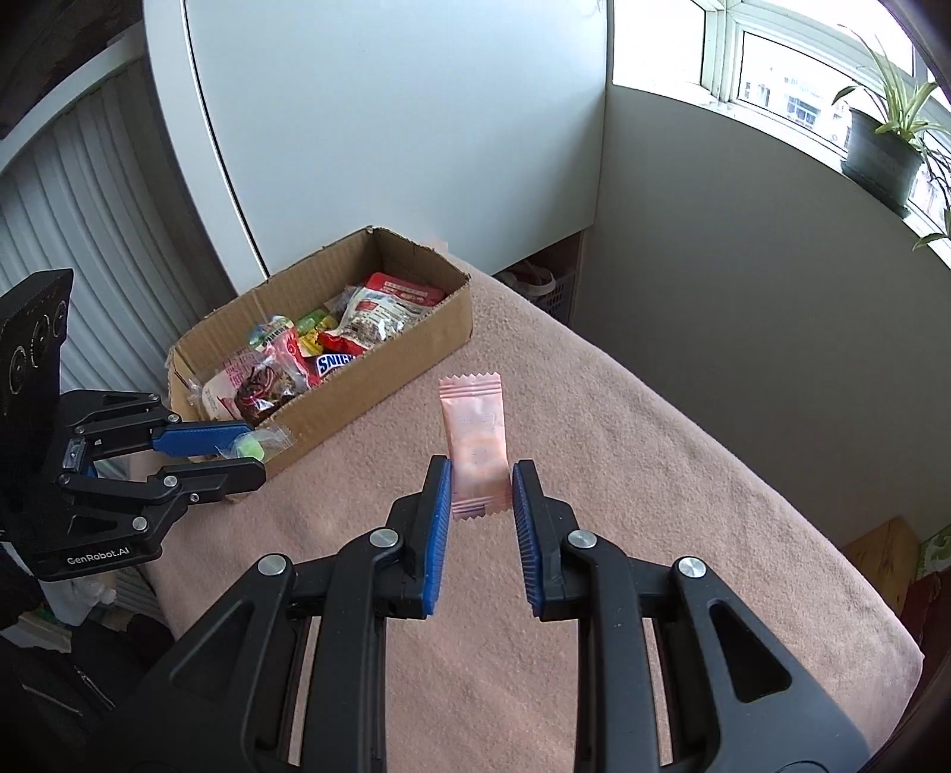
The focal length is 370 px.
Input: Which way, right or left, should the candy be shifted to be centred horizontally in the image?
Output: Right
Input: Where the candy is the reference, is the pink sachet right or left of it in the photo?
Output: Right
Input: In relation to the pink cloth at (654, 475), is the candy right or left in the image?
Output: Left
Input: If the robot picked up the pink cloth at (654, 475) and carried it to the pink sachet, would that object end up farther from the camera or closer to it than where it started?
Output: Closer
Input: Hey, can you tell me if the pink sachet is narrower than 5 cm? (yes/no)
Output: Yes
